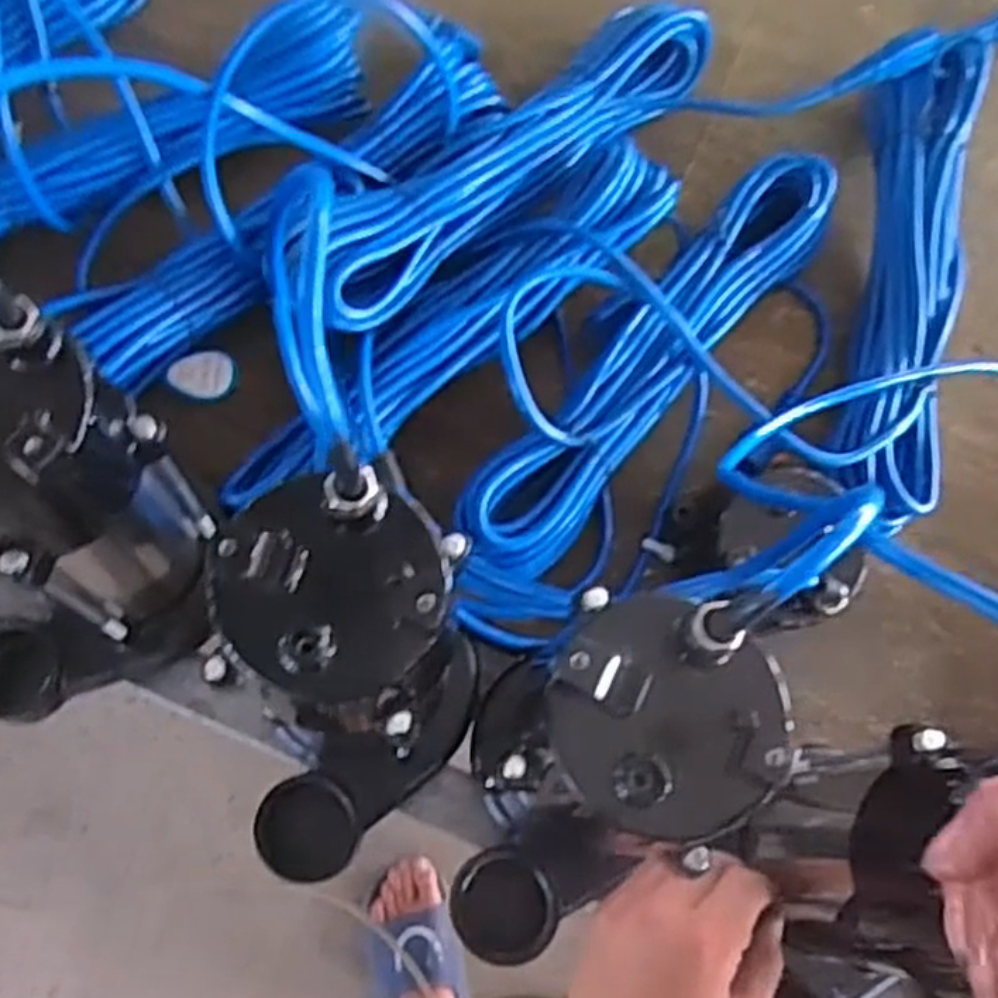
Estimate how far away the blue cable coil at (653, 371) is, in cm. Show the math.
Opposite edges: (813, 155), (480, 561)
Physical size: about 32.0 cm
Size in pixels = sqrt((813 - 480)^2 + (561 - 155)^2) = 525 px
Focal length: about 980 px
Depth = focal length * physical size / size in pixels = 980 * 32.0 / 525 = 59.7 cm
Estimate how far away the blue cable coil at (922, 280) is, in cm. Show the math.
Opposite edges: (949, 48), (888, 518)
Physical size: about 30.2 cm
Size in pixels = sqrt((949 - 888)^2 + (518 - 48)^2) = 474 px
Depth = focal length * physical size / size in pixels = 980 * 30.2 / 474 = 62.4 cm
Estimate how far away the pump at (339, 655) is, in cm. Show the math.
Opposite edges: (273, 488), (342, 870)
Physical size: about 17.1 cm
Size in pixels = sqrt((342 - 273)^2 + (870 - 488)^2) = 388 px
Depth = focal length * physical size / size in pixels = 980 * 17.1 / 388 = 43.2 cm
